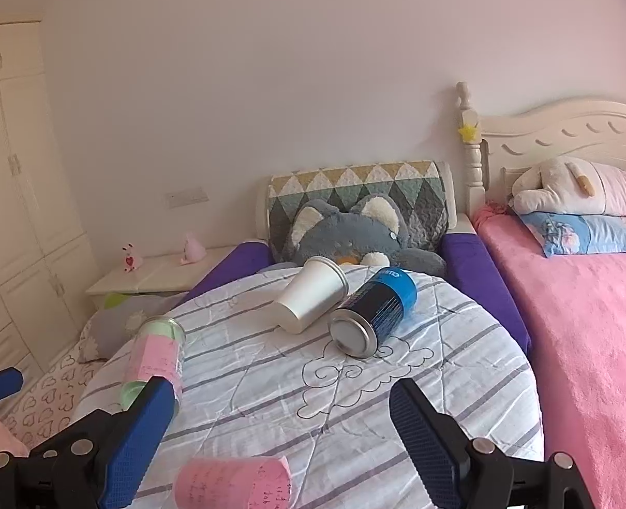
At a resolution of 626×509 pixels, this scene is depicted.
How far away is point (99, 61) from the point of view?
4.240ft

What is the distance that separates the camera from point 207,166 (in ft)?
4.731

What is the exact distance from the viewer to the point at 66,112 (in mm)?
1464

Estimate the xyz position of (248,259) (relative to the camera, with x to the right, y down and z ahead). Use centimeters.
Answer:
(-22.6, 1.5, 111.4)

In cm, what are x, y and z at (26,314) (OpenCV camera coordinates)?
(-169.5, 29.2, 130.6)

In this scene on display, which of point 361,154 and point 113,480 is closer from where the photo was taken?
point 113,480

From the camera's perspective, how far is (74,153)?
1.582 meters

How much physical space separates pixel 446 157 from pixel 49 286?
226.8 centimetres

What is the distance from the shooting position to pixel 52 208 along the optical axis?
5.080 feet

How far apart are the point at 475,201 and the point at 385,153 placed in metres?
0.407

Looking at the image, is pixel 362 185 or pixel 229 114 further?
pixel 229 114

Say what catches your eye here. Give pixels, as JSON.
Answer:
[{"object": "pink bed", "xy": [622, 357]}]

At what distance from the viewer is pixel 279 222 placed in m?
1.228

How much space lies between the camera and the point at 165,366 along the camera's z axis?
0.974ft

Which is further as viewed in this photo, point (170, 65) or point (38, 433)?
point (170, 65)

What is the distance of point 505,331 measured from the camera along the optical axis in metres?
0.344

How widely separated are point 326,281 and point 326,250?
626mm

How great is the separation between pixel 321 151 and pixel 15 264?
1.813m
